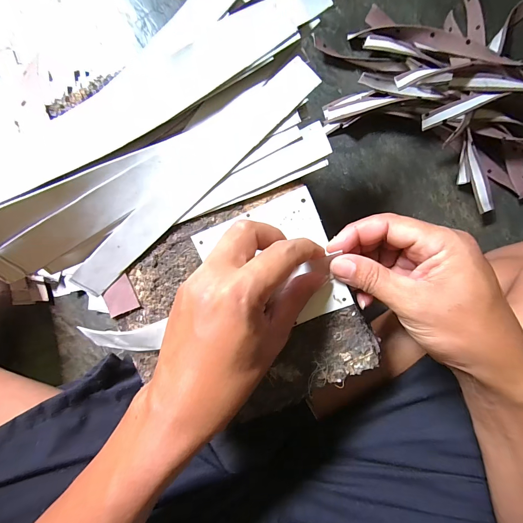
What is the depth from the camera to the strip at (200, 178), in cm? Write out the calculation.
Edge pixels: (75, 285), (304, 63)
Physical span parallel to the image plane: about 24.8 cm
Apparent span = sqrt((304 - 75)^2 + (285 - 63)^2) = 319 px
Focal length: about 290 px
Distance from the camera = focal length * physical span / apparent span = 290 * 24.8 / 319 = 22.5 cm
